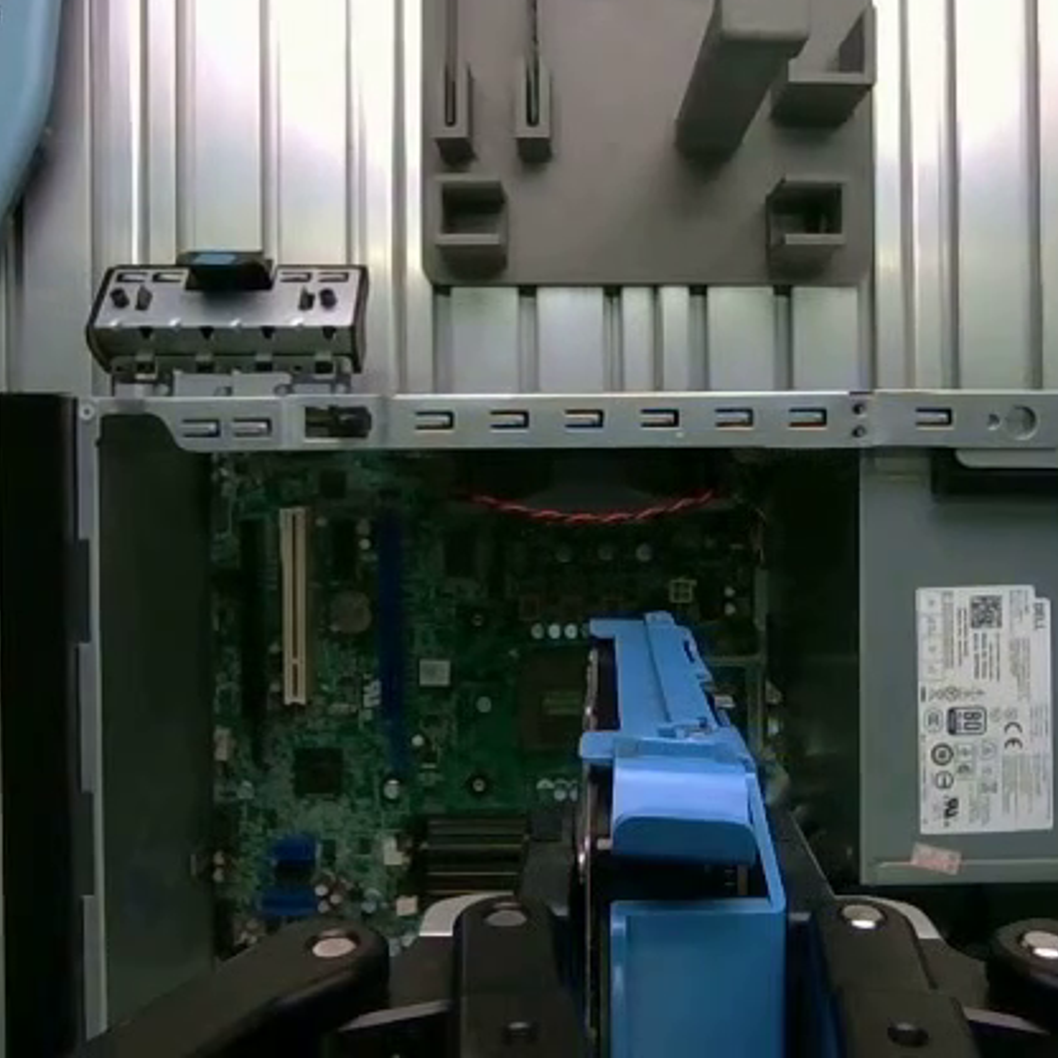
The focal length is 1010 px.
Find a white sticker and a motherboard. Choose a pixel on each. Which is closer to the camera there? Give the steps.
White sticker: pixel (985, 637), depth ≈ 31.3 cm
Motherboard: pixel (403, 611), depth ≈ 44.8 cm
Compare the depths: 31.3 < 44.8
Answer: white sticker
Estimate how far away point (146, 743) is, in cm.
35.0
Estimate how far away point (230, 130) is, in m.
0.463
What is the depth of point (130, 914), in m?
0.330
